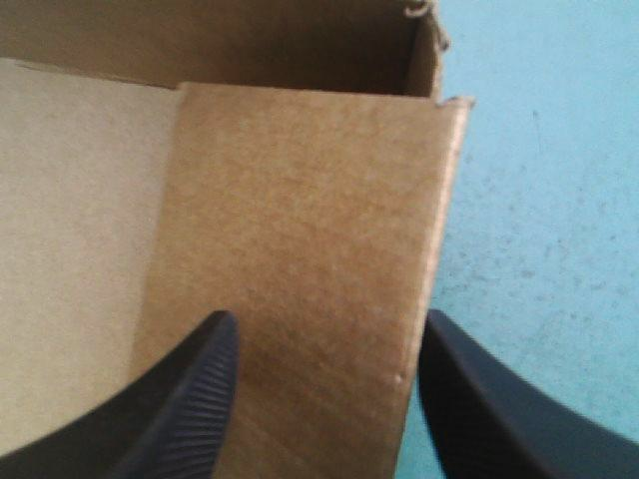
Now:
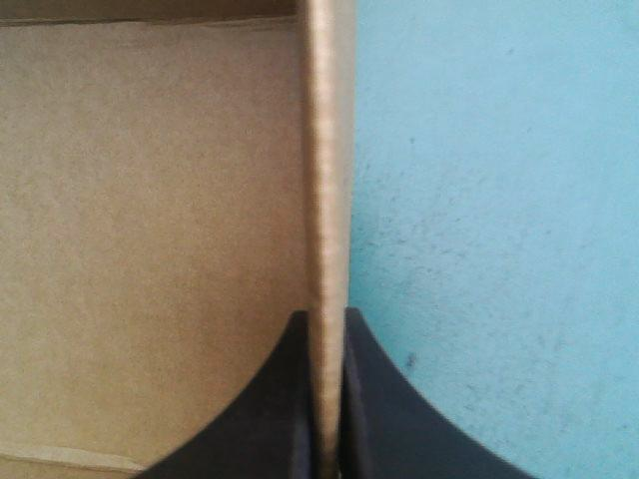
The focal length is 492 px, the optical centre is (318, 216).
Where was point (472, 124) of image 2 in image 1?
[633, 87]
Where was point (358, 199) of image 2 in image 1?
[459, 210]
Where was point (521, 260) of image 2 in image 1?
out of view
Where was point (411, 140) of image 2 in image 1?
[539, 115]
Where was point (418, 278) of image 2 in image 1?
[557, 330]
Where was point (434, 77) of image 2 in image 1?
[572, 15]
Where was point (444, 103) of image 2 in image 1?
[589, 55]
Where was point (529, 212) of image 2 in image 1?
out of view
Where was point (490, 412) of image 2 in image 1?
out of view
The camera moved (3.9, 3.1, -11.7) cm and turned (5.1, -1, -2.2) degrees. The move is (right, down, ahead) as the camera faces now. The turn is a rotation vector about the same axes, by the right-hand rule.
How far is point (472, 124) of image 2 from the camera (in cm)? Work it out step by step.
Match in image 1: (633, 87)
Lens distortion: small
Without the rotation = (633, 87) rotated by (-5.1, 1, 2.2) degrees = (643, 144)
Parallax in x = 643 - 472 = 171 px
Pixels from centre = 643 - 318 = 325 px
Depth = (focal length × move right - pixels from centre × move ahead) / parallax = (492 × 3.9 - 325 × (-11.7)) / 171 = (1918.8 - (-3802.5)) / 171 = 5721.3 / 171 = 33.5 cm
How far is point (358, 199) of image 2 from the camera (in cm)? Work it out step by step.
Match in image 1: (459, 210)
Lens distortion: small
Without the rotation = (459, 210) rotated by (-5.1, 1, 2.2) degrees = (468, 260)
Parallax in x = 468 - 358 = 110 px
Pixels from centre = 468 - 318 = 150 px
Depth = (focal length × move right - pixels from centre × move ahead) / parallax = (492 × 3.9 - 150 × (-11.7)) / 110 = (1918.8 - (-1755)) / 110 = 3673.8 / 110 = 33.4 cm
